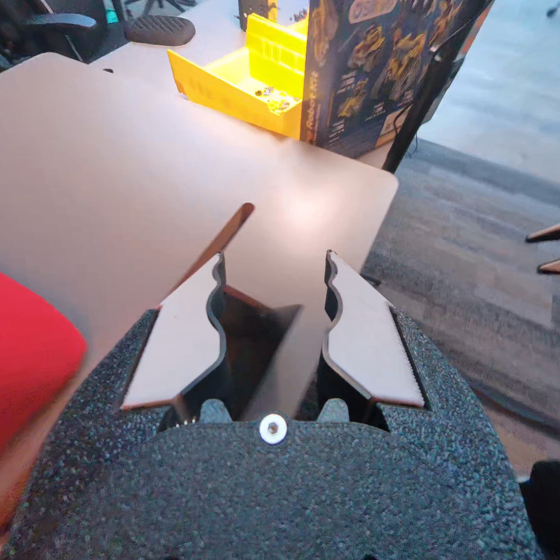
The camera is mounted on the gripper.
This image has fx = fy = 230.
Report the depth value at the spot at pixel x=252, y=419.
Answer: About 213 mm.
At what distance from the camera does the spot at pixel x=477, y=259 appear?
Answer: About 1174 mm.
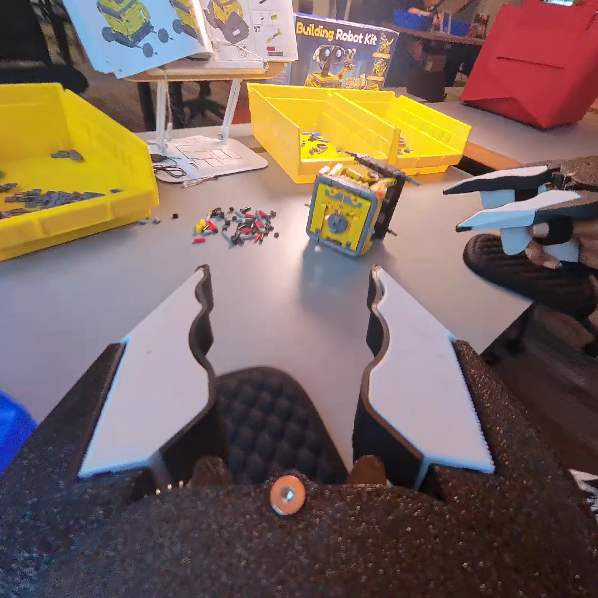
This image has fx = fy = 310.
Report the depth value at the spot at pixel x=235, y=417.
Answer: About 243 mm.
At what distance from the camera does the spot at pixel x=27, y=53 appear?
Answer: About 1685 mm.
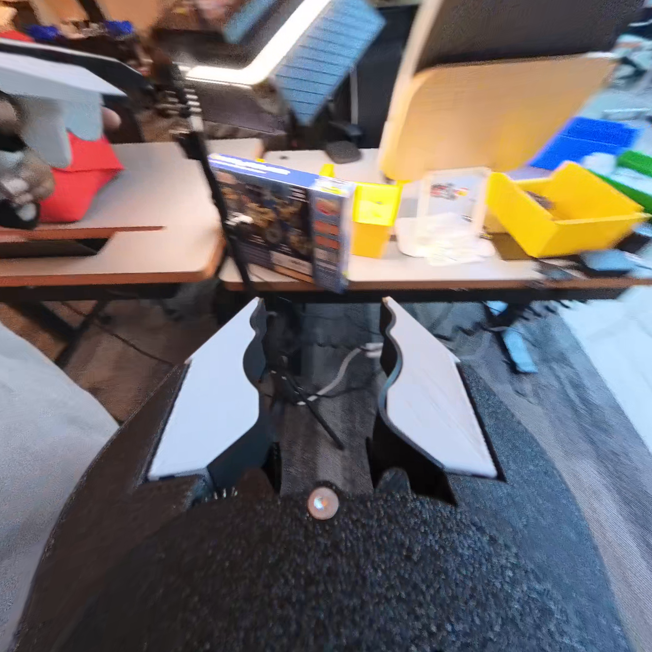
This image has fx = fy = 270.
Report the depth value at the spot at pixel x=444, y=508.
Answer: About 51 mm.
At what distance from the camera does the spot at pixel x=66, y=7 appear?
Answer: About 3193 mm.
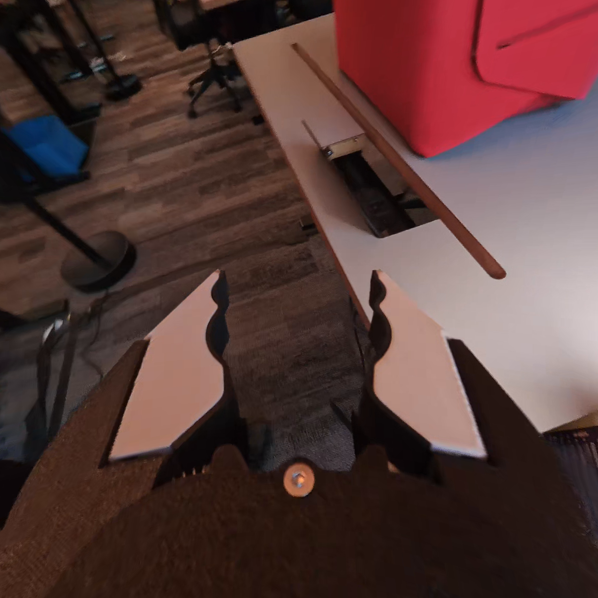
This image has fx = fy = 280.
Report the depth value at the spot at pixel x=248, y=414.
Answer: About 1038 mm.
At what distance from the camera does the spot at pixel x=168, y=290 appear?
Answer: About 1407 mm.
